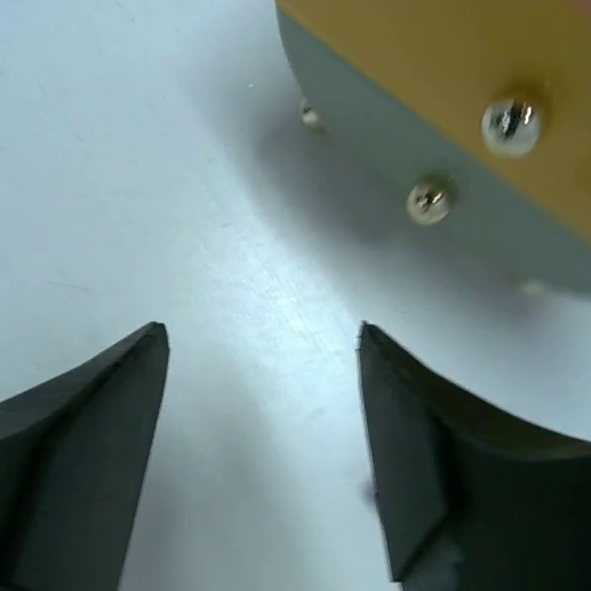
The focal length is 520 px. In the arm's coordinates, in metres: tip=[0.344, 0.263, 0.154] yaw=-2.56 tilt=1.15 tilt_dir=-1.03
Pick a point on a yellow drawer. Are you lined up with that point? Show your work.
Yellow drawer: at (451, 31)
Going straight down, the gripper lands at: (249, 374)
Gap right in the picture ≈ 0.058 m
Gap up in the picture ≈ 0.099 m
Picture right, in the arm's axes = (cos(yaw), sin(yaw)) = (cos(-2.56), sin(-2.56)) = (-0.836, -0.549)
Picture up, in the arm's axes = (-sin(yaw), cos(yaw)) = (0.549, -0.836)
Move = gap right × picture right + gap up × picture up = 0.058 × (-0.836, -0.549) + 0.099 × (0.549, -0.836) = (0.006, -0.115) m
Goal = tip + move = (0.344, 0.263) + (0.006, -0.115) = (0.350, 0.148) m
Distance to move = √(0.006² + (-0.115)²) = 0.115 m
Lined up (within 0.02 m)? 0.115 ≥ 0.02, so no
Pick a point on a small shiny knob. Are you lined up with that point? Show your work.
Small shiny knob: at (511, 124)
Going straight down, the gripper lands at: (249, 374)
Gap right in the picture ≈ 0.080 m
Gap up in the picture ≈ 0.072 m
Picture right, in the arm's axes = (cos(yaw), sin(yaw)) = (cos(-2.56), sin(-2.56)) = (-0.836, -0.549)
Picture up, in the arm's axes = (-sin(yaw), cos(yaw)) = (0.549, -0.836)
Move = gap right × picture right + gap up × picture up = 0.080 × (-0.836, -0.549) + 0.072 × (0.549, -0.836) = (-0.027, -0.104) m
Goal = tip + move = (0.344, 0.263) + (-0.027, -0.104) = (0.317, 0.159) m
Distance to move = √((-0.027)² + (-0.104)²) = 0.107 m
Lined up (within 0.02 m)? 0.107 ≥ 0.02, so no
